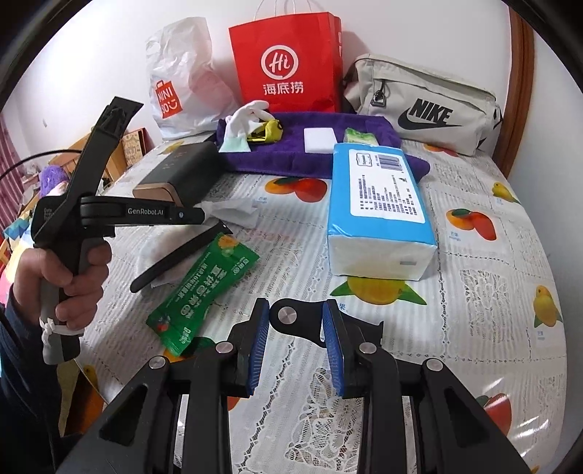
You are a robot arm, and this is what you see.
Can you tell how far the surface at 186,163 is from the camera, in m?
0.26 meters
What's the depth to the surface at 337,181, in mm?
202 millimeters
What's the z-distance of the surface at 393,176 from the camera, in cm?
20 centimeters
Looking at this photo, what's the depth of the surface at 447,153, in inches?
14 inches
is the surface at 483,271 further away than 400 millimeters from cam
nope
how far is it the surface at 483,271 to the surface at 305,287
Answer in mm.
199 millimeters
